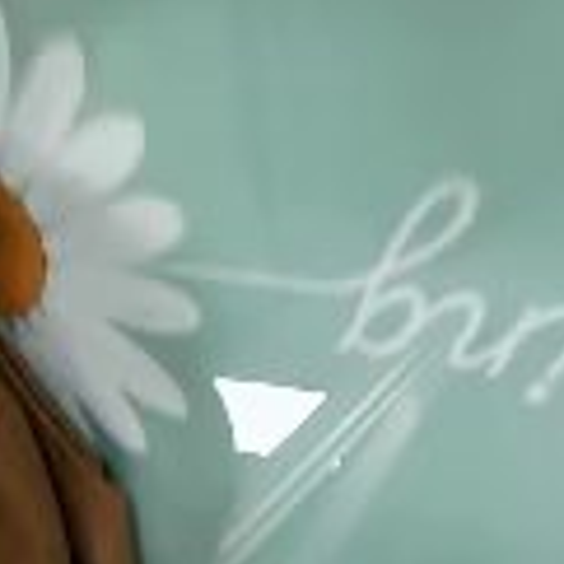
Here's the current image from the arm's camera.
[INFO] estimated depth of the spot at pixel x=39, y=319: 0.279 meters
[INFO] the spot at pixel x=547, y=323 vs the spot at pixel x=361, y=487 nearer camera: the spot at pixel x=547, y=323
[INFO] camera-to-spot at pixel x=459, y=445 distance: 0.230 meters
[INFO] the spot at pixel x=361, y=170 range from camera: 0.214 meters
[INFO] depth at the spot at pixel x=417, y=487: 0.240 meters
